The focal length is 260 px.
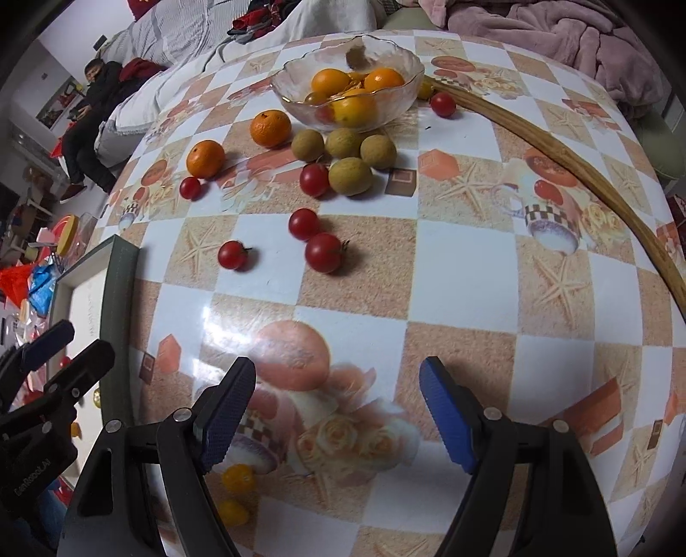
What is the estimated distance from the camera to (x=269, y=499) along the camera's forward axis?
0.411 feet

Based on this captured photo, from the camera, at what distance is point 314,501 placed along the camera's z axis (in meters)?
0.120

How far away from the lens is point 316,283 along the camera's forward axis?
0.518 ft

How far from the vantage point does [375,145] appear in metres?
0.153

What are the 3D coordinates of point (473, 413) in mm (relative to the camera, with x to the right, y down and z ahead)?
(45, 40, 72)

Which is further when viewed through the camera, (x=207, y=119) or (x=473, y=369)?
(x=207, y=119)

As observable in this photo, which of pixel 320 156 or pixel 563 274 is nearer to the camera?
pixel 563 274

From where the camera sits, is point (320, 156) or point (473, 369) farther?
point (320, 156)

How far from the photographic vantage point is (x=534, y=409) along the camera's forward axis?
10.7 cm

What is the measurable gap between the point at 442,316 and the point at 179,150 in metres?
0.341

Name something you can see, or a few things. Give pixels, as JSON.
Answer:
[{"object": "glass bowl", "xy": [398, 92]}, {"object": "thin wooden stick", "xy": [557, 150]}]

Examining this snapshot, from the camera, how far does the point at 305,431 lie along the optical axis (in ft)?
0.441

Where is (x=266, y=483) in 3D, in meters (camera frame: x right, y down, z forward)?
(-0.044, 0.119, 0.129)

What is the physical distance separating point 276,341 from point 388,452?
0.092 metres

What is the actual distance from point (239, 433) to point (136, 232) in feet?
0.794

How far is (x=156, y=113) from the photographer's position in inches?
30.38

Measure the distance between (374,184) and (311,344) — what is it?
11.3 cm

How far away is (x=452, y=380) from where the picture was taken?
0.092 m
